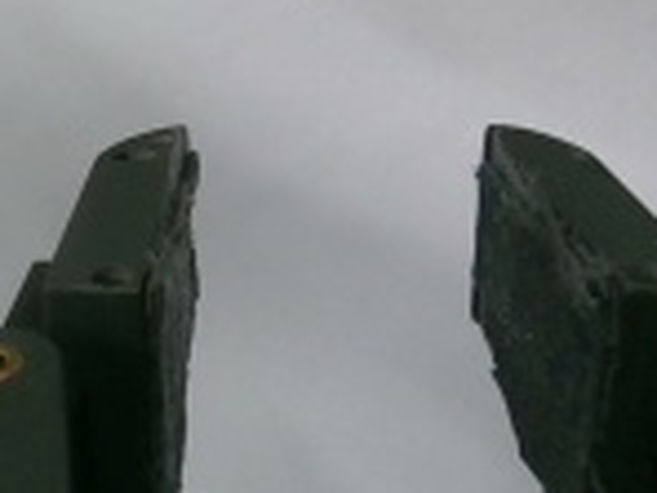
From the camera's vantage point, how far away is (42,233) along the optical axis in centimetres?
29.1

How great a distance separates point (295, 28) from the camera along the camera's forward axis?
1.030 feet

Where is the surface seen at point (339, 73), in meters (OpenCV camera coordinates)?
(0.003, -0.053, 0.291)

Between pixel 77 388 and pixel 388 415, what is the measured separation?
0.469 ft

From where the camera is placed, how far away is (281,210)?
0.861 feet

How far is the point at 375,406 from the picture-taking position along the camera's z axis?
21.5cm

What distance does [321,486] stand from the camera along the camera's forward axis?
0.206 meters

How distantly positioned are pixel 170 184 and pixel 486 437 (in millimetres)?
126

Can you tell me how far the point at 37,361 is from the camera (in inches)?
2.79

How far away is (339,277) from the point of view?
0.790ft

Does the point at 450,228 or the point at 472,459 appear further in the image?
the point at 450,228

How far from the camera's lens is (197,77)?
12.42 inches

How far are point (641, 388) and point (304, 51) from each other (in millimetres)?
242

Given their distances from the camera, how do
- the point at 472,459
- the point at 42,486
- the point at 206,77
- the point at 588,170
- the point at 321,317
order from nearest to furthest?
the point at 42,486
the point at 588,170
the point at 472,459
the point at 321,317
the point at 206,77

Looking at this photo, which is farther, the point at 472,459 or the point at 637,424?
the point at 472,459

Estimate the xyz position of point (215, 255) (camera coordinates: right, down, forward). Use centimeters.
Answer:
(-3.1, 0.2, 26.0)

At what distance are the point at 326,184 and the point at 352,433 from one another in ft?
0.252

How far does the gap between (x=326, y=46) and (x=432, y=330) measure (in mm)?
117

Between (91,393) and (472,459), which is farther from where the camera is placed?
(472,459)

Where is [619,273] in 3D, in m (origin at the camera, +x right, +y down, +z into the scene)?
(0.022, 0.002, 0.075)

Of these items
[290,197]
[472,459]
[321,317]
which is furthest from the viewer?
[290,197]

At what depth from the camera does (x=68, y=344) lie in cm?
7.4

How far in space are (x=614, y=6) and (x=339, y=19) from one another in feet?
0.282
